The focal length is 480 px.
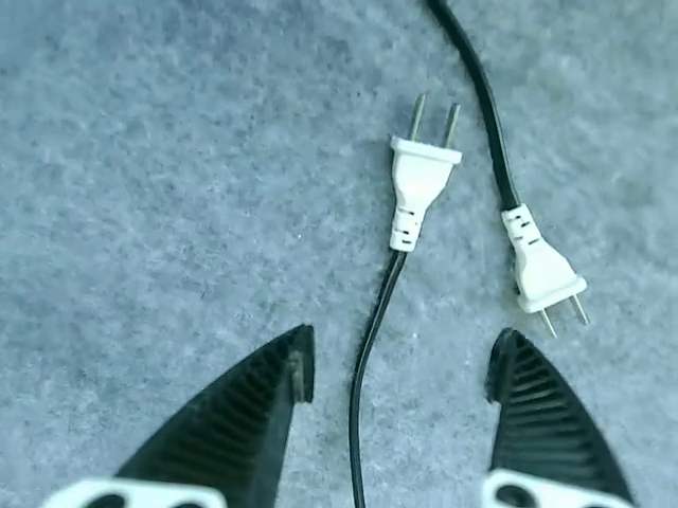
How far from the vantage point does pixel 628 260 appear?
187mm

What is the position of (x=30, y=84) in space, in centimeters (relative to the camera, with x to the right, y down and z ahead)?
(-10.6, -5.6, 15.7)

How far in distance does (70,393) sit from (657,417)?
246 mm

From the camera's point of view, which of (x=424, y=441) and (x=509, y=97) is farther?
(x=424, y=441)

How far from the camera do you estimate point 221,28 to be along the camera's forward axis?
0.511 feet

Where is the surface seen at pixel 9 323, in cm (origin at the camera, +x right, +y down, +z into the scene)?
(-12.9, 2.6, 18.0)

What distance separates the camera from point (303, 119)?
0.165m

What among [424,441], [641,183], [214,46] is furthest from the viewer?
[424,441]

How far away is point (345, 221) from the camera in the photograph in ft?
0.577

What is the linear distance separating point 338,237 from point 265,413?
0.299 ft

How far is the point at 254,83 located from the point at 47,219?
89mm

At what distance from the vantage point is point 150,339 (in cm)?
18.5

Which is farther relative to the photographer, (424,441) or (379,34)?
(424,441)

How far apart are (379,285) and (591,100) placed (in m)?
0.100

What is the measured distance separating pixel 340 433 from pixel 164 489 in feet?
0.446

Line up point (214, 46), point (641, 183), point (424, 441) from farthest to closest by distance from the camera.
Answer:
point (424, 441), point (641, 183), point (214, 46)

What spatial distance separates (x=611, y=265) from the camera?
0.187m

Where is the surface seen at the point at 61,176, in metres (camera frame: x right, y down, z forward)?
(-0.100, -0.027, 0.166)

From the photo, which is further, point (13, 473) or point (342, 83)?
point (13, 473)

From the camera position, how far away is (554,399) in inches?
3.81

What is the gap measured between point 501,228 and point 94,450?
186 mm

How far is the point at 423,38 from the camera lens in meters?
0.160

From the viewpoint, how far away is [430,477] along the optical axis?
8.30 inches
